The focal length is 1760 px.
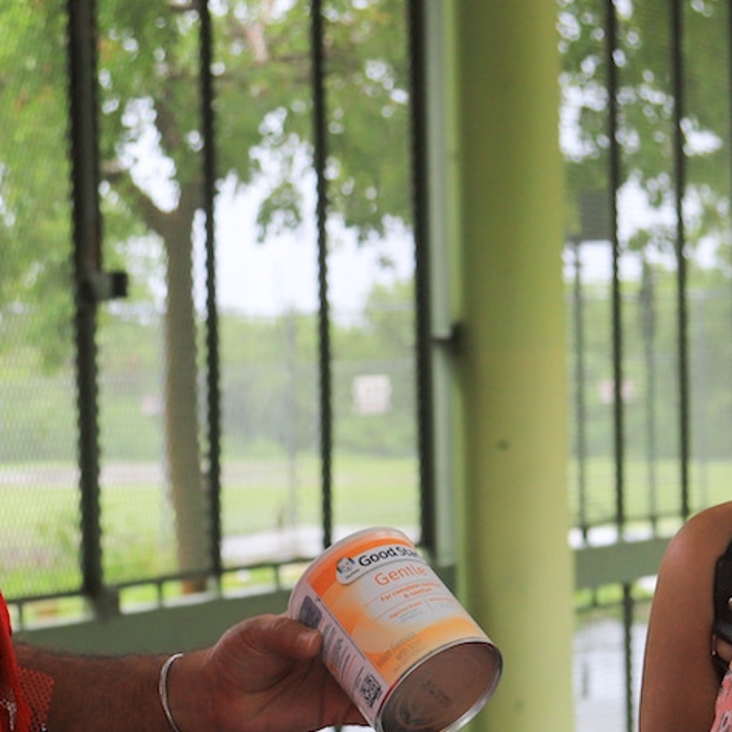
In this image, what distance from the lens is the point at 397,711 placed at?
158 centimetres

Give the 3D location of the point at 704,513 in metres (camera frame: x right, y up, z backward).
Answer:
(0.40, -0.18, -2.11)

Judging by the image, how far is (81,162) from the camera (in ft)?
16.8

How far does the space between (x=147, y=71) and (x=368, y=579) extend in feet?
13.1

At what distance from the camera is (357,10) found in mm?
6242

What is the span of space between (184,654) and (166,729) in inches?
3.5

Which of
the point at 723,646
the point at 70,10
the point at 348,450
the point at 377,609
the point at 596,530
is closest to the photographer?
the point at 377,609

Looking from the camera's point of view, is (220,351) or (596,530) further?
(596,530)

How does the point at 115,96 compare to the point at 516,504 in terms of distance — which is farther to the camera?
the point at 516,504

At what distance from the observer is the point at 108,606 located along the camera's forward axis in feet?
16.9

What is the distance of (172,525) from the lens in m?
5.49

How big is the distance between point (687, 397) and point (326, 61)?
3121 mm

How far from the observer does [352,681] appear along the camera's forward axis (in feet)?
5.22

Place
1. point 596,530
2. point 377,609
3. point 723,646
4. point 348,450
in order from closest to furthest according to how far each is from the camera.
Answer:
point 377,609, point 723,646, point 348,450, point 596,530

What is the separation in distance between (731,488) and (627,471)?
1201 mm

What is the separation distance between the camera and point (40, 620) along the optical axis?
16.2 ft

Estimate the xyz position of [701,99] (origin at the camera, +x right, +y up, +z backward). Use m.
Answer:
(1.59, 1.26, -8.47)

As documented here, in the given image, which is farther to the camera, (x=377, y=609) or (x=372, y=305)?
(x=372, y=305)

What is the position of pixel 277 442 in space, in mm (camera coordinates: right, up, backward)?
(-303, -261, -5972)

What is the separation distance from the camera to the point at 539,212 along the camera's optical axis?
6526mm

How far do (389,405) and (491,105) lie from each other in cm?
114

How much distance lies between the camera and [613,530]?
7.76 meters

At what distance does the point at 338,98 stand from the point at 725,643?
4.41 metres
